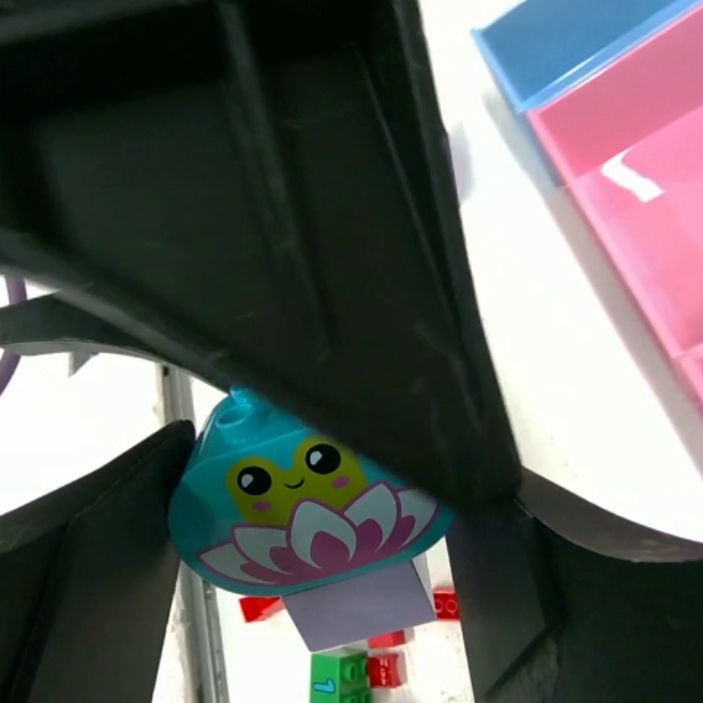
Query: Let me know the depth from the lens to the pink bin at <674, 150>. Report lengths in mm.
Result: Seen from the camera, the pink bin at <674, 150> lies at a depth of 318mm.
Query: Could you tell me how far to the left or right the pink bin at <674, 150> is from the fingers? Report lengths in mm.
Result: The left/right displacement of the pink bin at <674, 150> relative to the tool tip is 193mm to the right.
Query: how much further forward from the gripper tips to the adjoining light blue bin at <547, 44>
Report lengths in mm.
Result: Moving straight along its axis, the tool tip reaches the level of the adjoining light blue bin at <547, 44> after 284mm.
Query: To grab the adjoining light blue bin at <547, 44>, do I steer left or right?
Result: To line up with the adjoining light blue bin at <547, 44>, the gripper must shift right.
